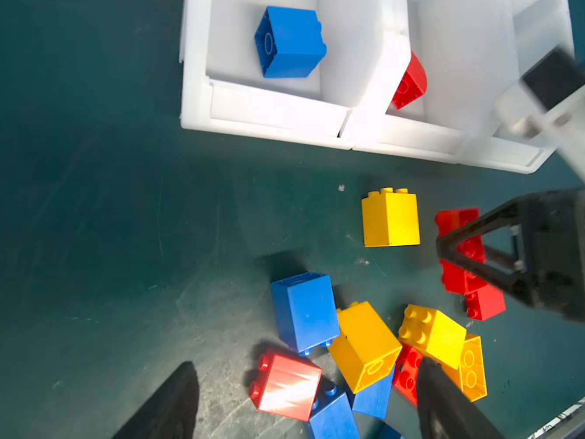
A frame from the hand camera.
### What left-right shift would put the TCP in line with the yellow lego at column 388, row 210?
6.4cm right.

### Work out how far the gripper fingertips are from the red lego at column 283, row 390.
11.7cm.

### If the gripper were to line up with the yellow cube at column 429, row 330, would it shift left or right?
Right.

### Fingertips to the blue lego at column 289, row 39: how far?
18.6cm.

### Give the along-axis distance from the fingertip plane to the yellow lego at column 388, row 210.
13.4cm.

### how far do the fingers have to go forward to get to the yellow cube at column 429, row 330
10.0cm.

